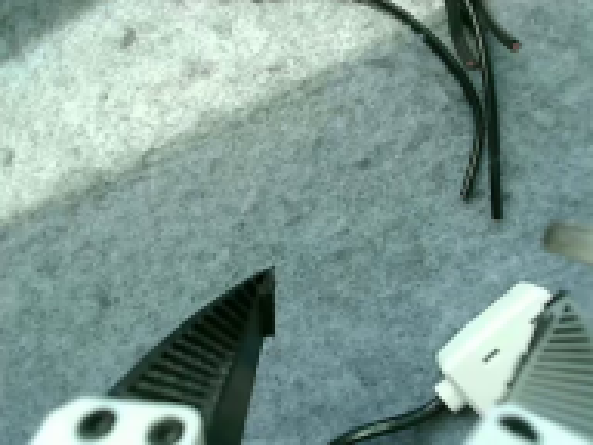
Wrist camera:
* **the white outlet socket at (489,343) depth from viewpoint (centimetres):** 15.4
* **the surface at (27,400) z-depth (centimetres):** 20.5
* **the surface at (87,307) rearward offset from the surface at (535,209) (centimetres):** 3.0
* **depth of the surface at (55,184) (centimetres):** 20.8
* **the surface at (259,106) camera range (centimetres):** 19.3
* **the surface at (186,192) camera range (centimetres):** 19.6
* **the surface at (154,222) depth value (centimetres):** 19.8
